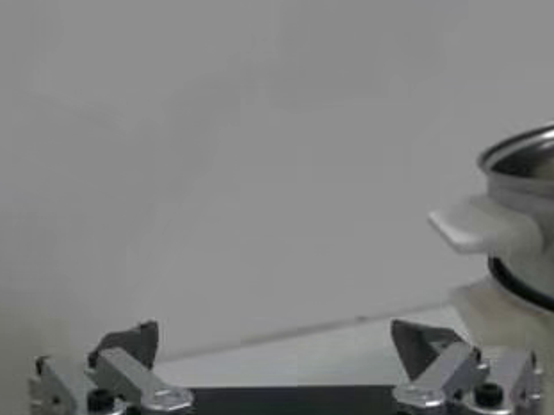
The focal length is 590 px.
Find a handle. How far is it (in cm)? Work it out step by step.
Pixel: (483, 228)
Opposite edges: (431, 226), (537, 226)
Apparent span = 537 − 431 = 106 px
True span ≈ 6.1 cm
Depth = focal length × true span / apparent span = 590 × 6.1 / 106 = 34.0 cm
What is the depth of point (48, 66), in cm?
67.2
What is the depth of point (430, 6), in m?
0.645
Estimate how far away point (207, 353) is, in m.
0.724
